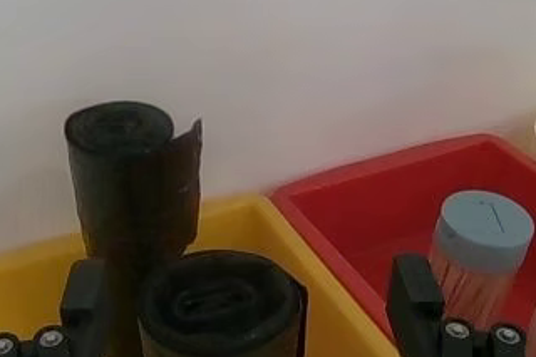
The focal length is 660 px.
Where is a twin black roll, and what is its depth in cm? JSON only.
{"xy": [221, 314], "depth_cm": 19.7}
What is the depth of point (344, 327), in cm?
33.4
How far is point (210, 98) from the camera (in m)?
0.367
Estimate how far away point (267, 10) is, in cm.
35.3
